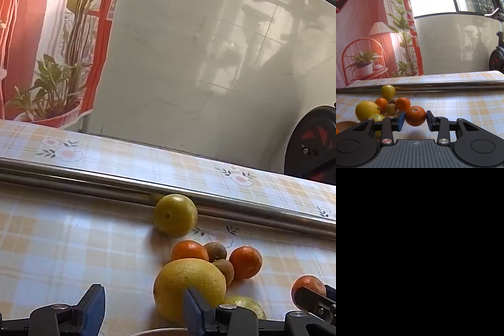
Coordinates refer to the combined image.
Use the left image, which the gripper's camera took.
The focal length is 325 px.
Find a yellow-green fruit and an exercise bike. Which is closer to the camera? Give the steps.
Yellow-green fruit: at (175, 214), depth ~ 32.8 cm
Exercise bike: at (334, 144), depth ~ 110.2 cm
Compare the depths: 32.8 < 110.2
Closer to the camera: yellow-green fruit
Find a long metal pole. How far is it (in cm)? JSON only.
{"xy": [62, 175], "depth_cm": 34.9}
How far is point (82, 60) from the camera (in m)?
1.01
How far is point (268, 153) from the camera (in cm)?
160.4
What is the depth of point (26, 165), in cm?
34.1
